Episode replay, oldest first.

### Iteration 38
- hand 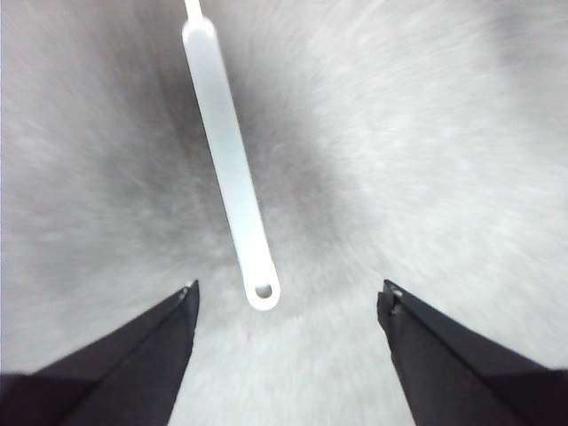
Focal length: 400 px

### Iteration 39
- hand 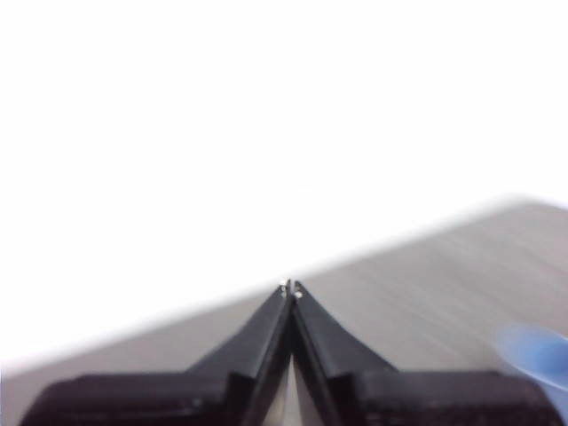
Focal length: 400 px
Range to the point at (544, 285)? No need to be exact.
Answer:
The distance from the camera to the point at (544, 285) is 29 in.
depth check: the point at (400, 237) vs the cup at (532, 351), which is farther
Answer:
Of the point at (400, 237) and the cup at (532, 351), the one farther from the camera is the point at (400, 237).
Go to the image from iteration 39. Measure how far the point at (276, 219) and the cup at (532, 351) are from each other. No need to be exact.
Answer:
The straight-line distance between the point at (276, 219) and the cup at (532, 351) is 20 in.
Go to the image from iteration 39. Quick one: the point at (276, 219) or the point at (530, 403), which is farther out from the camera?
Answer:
When the point at (530, 403) and the point at (276, 219) are compared by camera distance, the farther is the point at (276, 219).
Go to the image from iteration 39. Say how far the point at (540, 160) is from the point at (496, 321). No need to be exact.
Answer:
The direct distance between the point at (540, 160) and the point at (496, 321) works out to 26 in.
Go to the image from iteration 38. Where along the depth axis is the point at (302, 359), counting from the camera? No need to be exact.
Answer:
The point at (302, 359) lies at roughly 9 in from the camera.
